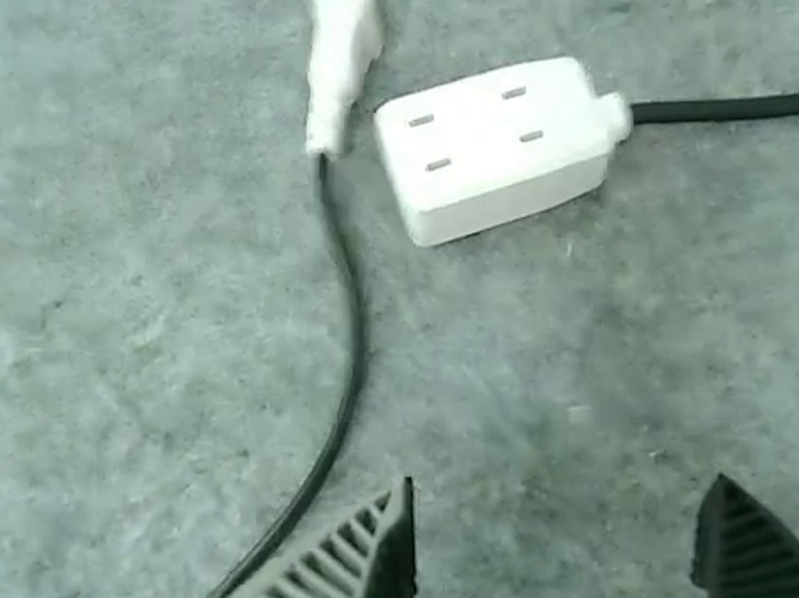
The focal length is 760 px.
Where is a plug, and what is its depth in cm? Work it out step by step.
Location: (501, 145)
Opposite edges: (392, 180), (626, 104)
Span in pixels = √((626 − 392)² + (180 − 104)²) = 246 px
Physical span ≈ 5.1 cm
Depth = focal length × physical span / span in pixels = 760 × 5.1 / 246 = 15.8 cm
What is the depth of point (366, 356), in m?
0.161
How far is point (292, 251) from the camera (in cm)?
16.8
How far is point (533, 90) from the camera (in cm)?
15.7
